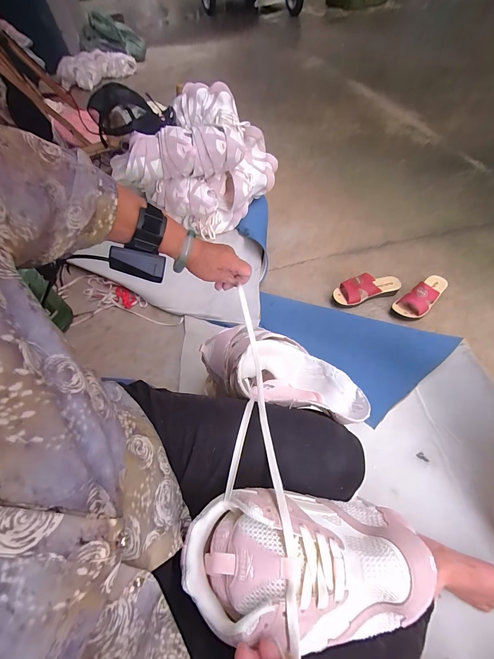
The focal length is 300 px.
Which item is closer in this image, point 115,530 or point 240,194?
point 115,530

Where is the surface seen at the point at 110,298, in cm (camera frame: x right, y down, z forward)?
(-47.9, -10.8, 103.5)

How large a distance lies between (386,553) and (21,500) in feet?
0.969

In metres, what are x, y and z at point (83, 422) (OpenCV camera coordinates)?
(-0.115, 0.066, 0.208)

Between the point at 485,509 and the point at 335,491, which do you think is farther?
the point at 485,509

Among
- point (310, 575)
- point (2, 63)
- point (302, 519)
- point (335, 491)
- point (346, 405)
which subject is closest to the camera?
point (310, 575)

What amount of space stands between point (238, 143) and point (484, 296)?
93.5 centimetres

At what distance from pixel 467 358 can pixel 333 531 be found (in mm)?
672

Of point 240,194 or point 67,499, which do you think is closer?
point 67,499

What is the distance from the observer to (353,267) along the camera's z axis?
1052 millimetres

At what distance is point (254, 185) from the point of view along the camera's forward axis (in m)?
1.117

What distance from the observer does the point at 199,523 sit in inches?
11.73

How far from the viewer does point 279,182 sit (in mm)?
1460

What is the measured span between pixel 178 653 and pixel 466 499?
2.082ft

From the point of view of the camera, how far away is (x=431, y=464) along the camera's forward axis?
0.676 metres

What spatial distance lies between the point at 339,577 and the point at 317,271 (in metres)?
0.931

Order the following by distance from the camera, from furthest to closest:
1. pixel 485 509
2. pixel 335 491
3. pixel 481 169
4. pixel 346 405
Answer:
1. pixel 481 169
2. pixel 485 509
3. pixel 346 405
4. pixel 335 491

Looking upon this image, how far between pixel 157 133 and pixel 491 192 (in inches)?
55.26

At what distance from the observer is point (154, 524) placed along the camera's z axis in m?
0.271

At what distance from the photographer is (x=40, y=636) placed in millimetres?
149

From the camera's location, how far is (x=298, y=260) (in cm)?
110.3

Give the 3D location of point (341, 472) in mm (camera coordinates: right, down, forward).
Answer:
(112, 169, 349)

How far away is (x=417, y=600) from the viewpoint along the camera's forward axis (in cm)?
26.2
